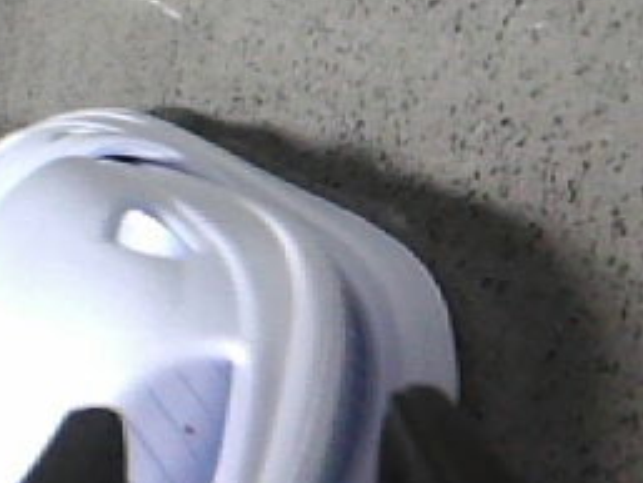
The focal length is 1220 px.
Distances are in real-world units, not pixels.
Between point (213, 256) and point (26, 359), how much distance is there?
44 mm

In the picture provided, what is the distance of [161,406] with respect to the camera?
0.204 metres

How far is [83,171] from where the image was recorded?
0.863ft

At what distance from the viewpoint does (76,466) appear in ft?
0.326

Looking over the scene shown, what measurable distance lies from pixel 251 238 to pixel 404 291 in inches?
1.76

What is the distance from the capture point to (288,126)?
1.108 ft

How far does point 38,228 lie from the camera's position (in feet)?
0.828

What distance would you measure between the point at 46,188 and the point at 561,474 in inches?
4.72

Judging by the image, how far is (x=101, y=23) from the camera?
0.475 m

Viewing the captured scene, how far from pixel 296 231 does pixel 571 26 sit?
0.077m

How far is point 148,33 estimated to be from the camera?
0.435 meters

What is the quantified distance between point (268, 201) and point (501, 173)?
2.06 inches

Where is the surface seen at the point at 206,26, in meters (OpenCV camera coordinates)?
(-0.037, -0.070, 0.394)

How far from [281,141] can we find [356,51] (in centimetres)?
3.7

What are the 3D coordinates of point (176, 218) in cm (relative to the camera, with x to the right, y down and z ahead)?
(-2.8, -0.4, 23.1)

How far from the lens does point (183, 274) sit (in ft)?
0.722

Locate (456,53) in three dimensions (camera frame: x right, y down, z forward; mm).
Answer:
(31, -43, 282)

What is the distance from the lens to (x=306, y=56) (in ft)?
1.105
